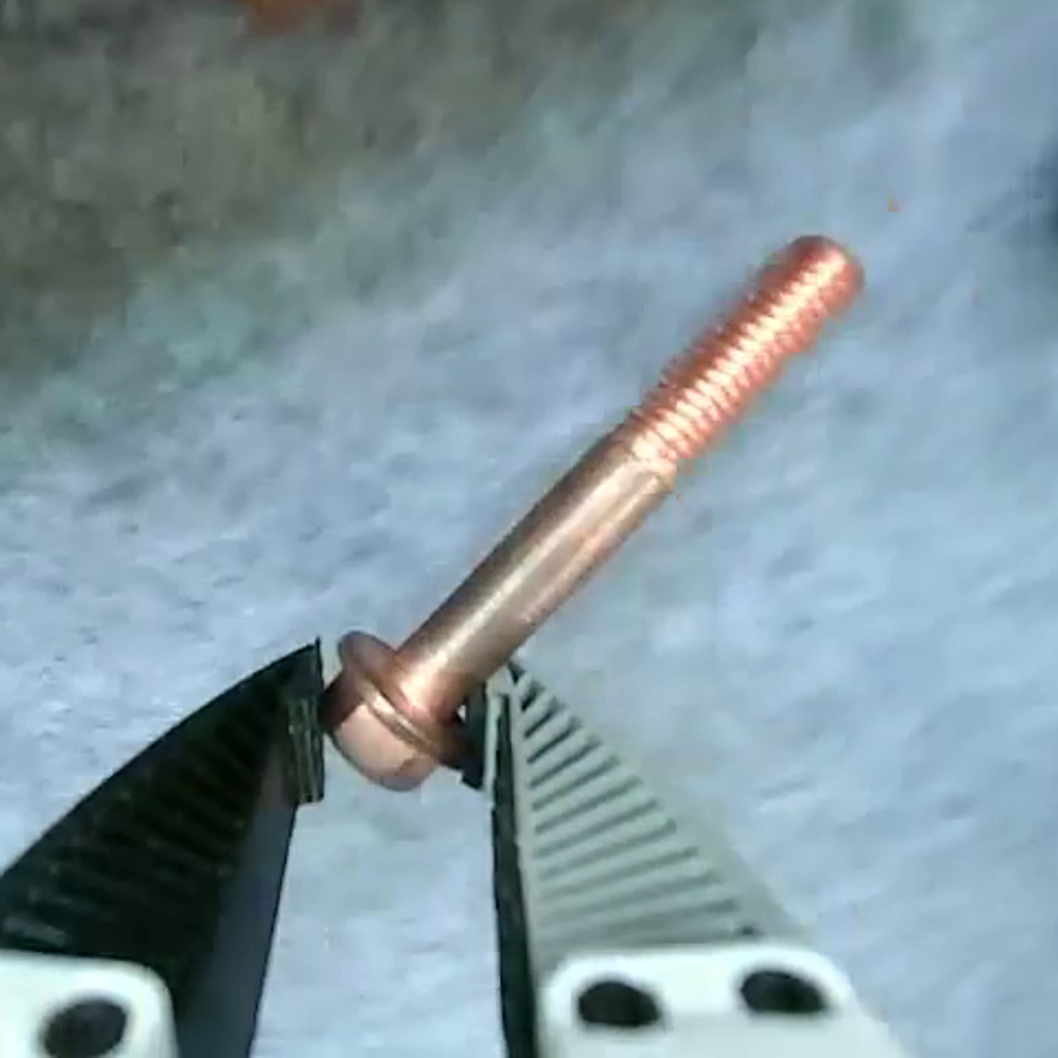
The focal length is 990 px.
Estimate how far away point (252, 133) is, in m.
0.102
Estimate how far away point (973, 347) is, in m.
0.114
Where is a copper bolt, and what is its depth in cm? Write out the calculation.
Pixel: (569, 530)
Endpoints: (348, 758), (795, 241)
Size in pixels = sqrt((795 - 348)**2 + (758 - 241)**2) = 683 px
Actual size ~ 7.6 cm
Distance from the camera = focal length * actual size / size in pixels = 990 * 7.6 / 683 = 11.0 cm
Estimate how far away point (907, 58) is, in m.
0.098
